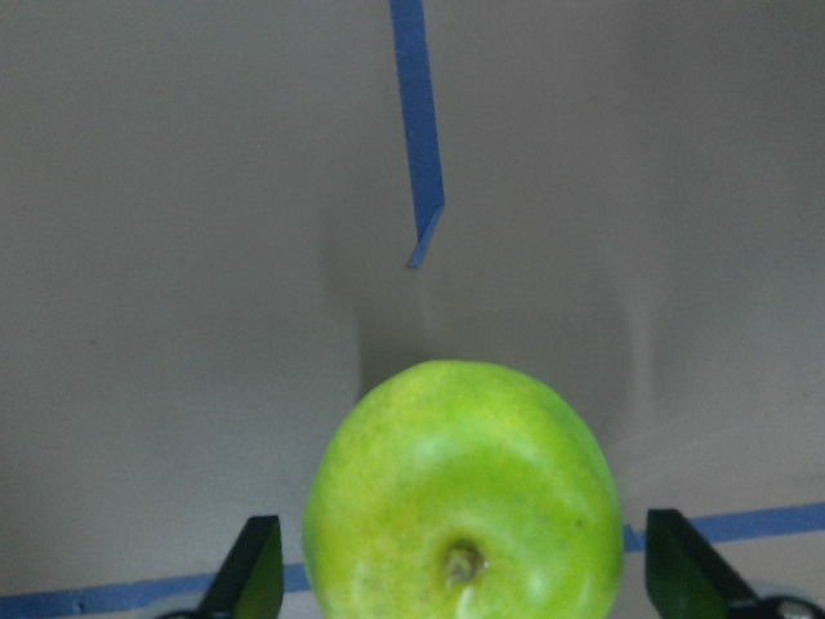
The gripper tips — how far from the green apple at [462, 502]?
Roughly 2.7 centimetres.
